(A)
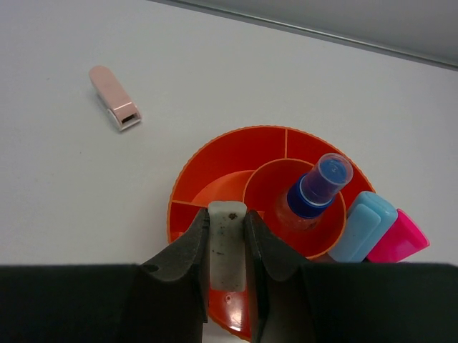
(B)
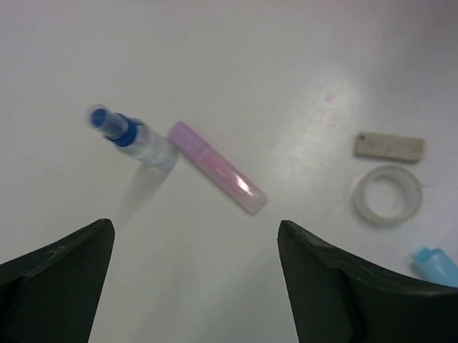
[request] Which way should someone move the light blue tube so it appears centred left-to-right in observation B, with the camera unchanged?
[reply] left
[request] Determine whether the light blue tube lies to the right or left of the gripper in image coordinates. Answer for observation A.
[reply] right
